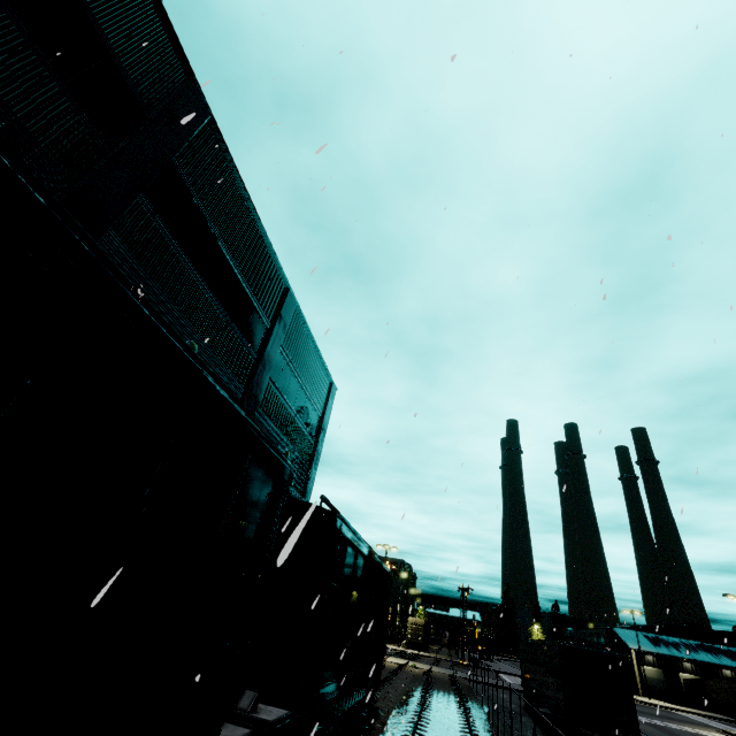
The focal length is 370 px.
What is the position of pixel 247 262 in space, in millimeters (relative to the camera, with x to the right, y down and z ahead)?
(-4539, -3974, 13898)

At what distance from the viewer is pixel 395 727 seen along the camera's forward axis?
13508 millimetres

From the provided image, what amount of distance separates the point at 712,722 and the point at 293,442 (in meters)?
55.8

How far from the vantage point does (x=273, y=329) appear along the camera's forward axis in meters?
15.6

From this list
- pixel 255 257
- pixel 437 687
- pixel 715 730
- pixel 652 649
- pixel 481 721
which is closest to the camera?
pixel 255 257

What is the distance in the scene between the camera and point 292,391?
18.4 meters

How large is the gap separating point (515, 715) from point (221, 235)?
30993mm

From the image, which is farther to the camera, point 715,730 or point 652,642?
point 652,642

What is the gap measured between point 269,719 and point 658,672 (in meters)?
78.7

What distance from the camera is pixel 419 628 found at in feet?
190

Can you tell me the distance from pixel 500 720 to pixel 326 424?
60.6 ft

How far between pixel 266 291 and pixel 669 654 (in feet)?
243

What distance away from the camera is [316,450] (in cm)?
2095

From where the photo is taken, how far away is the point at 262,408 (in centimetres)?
1533

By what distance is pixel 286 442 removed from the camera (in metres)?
17.6

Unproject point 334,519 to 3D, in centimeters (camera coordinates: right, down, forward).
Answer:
(-78, 346, 841)

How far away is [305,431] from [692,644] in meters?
74.4

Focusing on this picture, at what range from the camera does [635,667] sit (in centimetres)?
5203

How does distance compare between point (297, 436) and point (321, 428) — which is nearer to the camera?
point (297, 436)

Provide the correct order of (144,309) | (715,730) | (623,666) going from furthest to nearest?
(715,730), (623,666), (144,309)

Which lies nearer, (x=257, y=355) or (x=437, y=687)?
(x=257, y=355)

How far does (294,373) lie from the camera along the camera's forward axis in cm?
1830

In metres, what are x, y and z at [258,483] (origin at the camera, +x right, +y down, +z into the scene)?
(-1.53, 1.61, 5.14)
